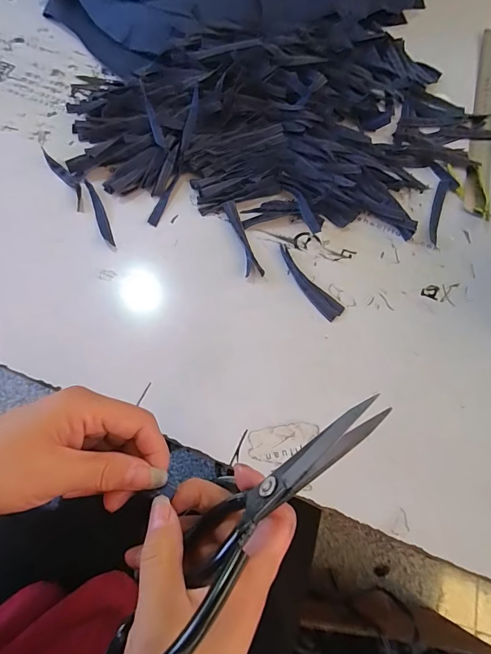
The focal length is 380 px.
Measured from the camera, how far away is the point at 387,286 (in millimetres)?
358

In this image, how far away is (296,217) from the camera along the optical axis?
38.4 centimetres

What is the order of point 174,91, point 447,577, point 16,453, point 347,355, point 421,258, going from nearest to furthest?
point 16,453 < point 347,355 < point 421,258 < point 174,91 < point 447,577

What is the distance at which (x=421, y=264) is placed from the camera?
36.9 cm

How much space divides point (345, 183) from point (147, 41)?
0.32m

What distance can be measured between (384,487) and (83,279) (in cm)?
31.7

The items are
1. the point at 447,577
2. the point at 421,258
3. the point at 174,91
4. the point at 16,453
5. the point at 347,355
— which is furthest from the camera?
the point at 447,577

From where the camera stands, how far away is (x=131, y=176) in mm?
391

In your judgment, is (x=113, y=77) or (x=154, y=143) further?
(x=113, y=77)

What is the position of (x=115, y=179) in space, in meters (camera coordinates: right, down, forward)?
(-0.134, -0.153, 0.389)

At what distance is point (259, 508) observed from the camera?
20.2 centimetres

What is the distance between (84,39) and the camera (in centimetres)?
48.2

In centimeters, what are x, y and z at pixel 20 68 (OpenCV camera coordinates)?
(-27.1, -31.4, 45.6)

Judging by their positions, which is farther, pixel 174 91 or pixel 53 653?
pixel 174 91

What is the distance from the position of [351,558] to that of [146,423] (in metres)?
0.93

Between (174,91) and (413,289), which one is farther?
(174,91)

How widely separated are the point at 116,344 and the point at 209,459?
5.12 inches

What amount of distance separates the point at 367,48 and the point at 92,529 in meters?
0.69

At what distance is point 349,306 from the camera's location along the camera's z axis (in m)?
0.35

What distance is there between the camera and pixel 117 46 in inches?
18.71

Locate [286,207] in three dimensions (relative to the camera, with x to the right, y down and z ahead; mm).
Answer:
(42, -123, 380)

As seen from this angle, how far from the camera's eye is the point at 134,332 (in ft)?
1.13

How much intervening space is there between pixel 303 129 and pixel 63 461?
1.282 ft
